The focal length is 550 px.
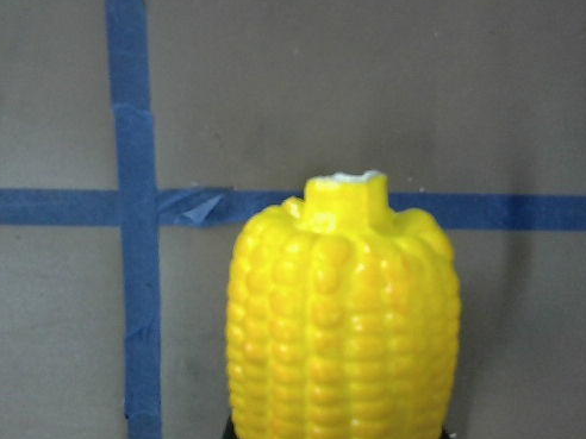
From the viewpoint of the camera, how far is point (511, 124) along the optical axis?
148 mm

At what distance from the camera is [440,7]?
141 millimetres

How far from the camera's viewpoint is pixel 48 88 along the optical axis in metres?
0.141

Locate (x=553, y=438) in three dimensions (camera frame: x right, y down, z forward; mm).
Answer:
(80, 67, 168)

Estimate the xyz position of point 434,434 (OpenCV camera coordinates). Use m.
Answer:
(0.029, 0.045, 0.114)

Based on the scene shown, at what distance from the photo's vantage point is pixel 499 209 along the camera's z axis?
15.2cm

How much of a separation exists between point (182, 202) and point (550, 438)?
0.132m

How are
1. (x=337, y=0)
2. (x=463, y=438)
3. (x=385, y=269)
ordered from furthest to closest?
(x=463, y=438), (x=337, y=0), (x=385, y=269)

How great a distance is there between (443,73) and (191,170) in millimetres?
70

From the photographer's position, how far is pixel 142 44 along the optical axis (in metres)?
0.140

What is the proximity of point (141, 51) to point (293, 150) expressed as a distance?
1.80 inches

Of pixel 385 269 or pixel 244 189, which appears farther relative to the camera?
pixel 244 189

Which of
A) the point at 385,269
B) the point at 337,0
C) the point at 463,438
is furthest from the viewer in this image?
the point at 463,438

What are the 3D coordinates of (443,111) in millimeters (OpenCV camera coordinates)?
(39, -28, 146)

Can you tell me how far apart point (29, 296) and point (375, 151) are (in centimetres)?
10.3

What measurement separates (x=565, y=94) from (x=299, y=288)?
9.5 cm

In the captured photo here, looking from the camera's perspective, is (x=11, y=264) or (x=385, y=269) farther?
(x=11, y=264)

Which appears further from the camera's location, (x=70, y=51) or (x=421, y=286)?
(x=70, y=51)

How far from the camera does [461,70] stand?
144 millimetres

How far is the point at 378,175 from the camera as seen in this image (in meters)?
0.113

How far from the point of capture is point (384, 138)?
0.147 metres

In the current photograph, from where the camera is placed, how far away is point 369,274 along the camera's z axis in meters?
0.101
